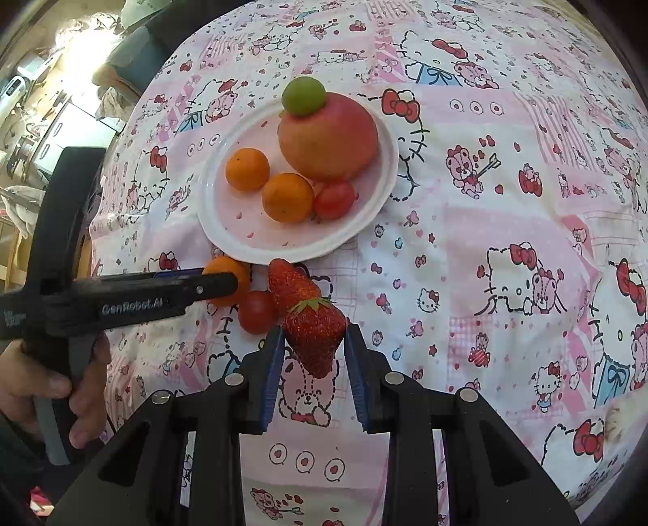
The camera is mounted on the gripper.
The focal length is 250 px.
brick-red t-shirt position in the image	not in the image
true distance the strawberry at 290,285 to the point at 108,212	0.394m
camera-to-point at 482,276 distance	0.143m
dist the point at 334,113 to the point at 274,85	0.177m
farther item, the cherry tomato at 257,310 vs the point at 420,373	the cherry tomato at 257,310
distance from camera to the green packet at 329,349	not visible
